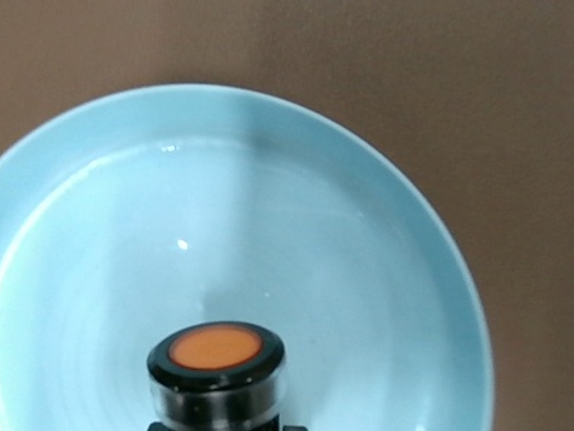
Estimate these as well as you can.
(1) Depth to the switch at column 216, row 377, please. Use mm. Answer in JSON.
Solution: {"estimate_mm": 124}
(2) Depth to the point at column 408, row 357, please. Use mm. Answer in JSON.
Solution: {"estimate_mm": 176}
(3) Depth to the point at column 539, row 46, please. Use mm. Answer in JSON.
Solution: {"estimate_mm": 183}
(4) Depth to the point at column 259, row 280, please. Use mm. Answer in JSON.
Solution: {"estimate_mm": 181}
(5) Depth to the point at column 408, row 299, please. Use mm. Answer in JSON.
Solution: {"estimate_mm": 176}
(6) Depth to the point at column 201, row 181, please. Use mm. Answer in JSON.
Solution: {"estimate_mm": 181}
